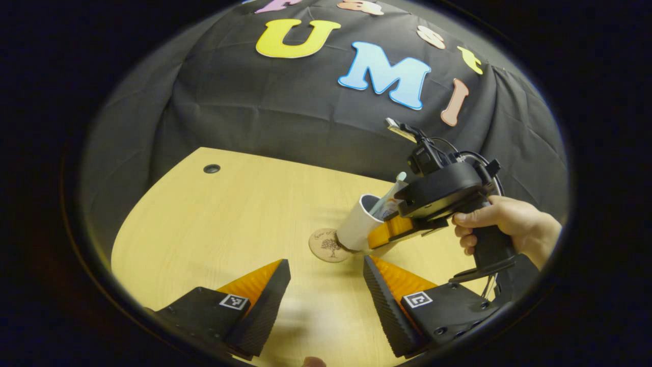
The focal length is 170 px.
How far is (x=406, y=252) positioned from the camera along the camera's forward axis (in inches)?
14.81

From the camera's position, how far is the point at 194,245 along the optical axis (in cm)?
22.9

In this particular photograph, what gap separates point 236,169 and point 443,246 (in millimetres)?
775

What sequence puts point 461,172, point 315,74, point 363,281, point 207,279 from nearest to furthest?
point 461,172
point 207,279
point 363,281
point 315,74

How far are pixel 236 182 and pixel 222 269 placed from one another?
0.297 meters

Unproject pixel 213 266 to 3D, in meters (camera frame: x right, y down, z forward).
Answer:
(-0.206, 0.164, 0.213)

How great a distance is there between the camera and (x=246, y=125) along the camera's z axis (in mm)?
629

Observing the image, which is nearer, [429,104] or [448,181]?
[448,181]

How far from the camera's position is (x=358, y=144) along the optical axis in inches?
28.74

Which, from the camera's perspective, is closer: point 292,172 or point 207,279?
point 207,279

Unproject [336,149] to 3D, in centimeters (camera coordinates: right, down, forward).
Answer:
(5.4, -20.8, 73.7)

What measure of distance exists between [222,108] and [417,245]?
0.989m

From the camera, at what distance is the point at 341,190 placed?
1.800 ft

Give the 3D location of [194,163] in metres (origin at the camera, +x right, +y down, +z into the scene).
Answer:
(-0.470, -0.100, 0.440)

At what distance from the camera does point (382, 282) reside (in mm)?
94

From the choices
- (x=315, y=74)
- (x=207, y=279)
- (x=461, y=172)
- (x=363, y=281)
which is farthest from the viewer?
(x=315, y=74)

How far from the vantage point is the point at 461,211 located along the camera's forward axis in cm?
16.1

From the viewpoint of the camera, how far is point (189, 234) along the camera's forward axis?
0.799ft

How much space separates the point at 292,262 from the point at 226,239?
0.145 meters

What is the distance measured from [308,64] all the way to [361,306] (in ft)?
2.968

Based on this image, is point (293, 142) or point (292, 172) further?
point (293, 142)

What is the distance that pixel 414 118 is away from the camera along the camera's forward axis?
0.643 meters

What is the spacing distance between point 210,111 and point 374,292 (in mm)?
902
